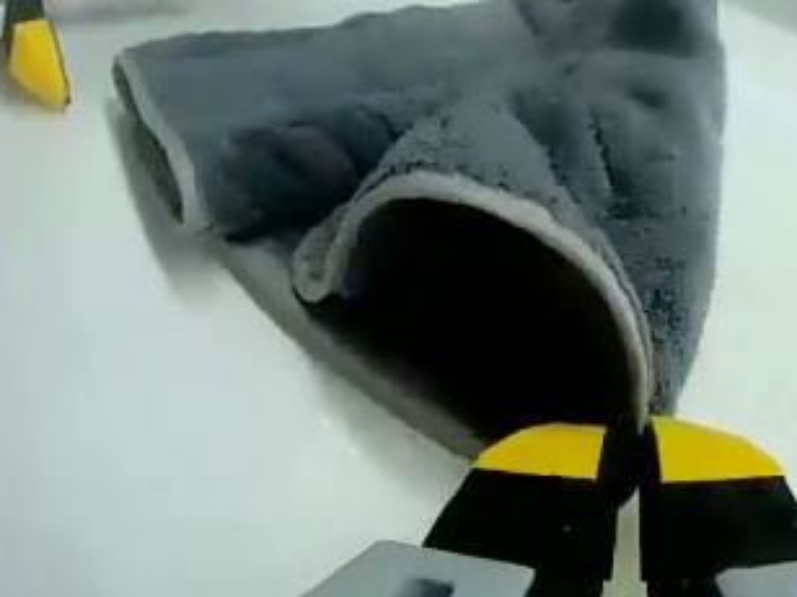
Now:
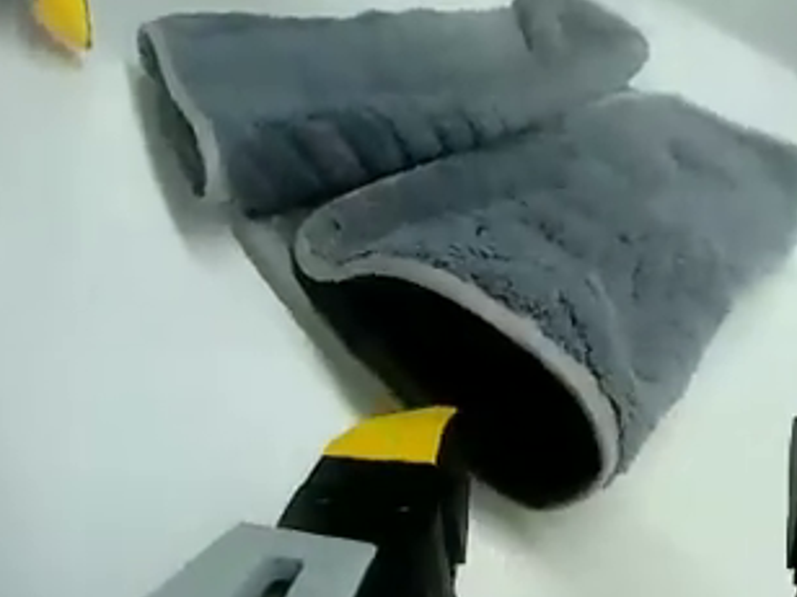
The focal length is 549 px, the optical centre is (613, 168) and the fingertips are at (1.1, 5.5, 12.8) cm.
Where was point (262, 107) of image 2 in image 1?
[237, 118]
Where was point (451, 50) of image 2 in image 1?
[447, 42]
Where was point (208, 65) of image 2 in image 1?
[182, 86]
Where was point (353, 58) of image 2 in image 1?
[340, 61]
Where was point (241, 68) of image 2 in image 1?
[219, 86]
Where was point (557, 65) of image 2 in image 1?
[564, 44]
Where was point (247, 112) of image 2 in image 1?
[220, 125]
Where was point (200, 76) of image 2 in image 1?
[175, 98]
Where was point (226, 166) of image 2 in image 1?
[203, 187]
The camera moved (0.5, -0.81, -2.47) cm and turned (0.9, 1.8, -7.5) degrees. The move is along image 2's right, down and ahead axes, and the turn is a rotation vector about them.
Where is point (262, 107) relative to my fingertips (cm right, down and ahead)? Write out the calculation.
Same point in image 1: (237, 118)
Lens distortion: too large to triangulate
Depth by eye: about 17.8 cm
Right of the camera: about -13.4 cm
Down from the camera: about -2.4 cm
From the fingertips = (right, down, depth) - fingertips = (-13.4, -2.4, 17.8) - (1.1, 5.5, 12.8) = (-14.5, -7.9, 5.0) cm
Would the fingertips close on that exact spot? no
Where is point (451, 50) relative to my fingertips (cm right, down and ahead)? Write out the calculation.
Same point in image 1: (447, 42)
Lens distortion: too large to triangulate
Depth by eye: about 30.4 cm
Right of the camera: about -9.4 cm
Down from the camera: about -6.9 cm
From the fingertips = (right, down, depth) - fingertips = (-9.4, -6.9, 30.4) - (1.1, 5.5, 12.8) = (-10.5, -12.4, 17.6) cm
Would the fingertips close on that exact spot? no
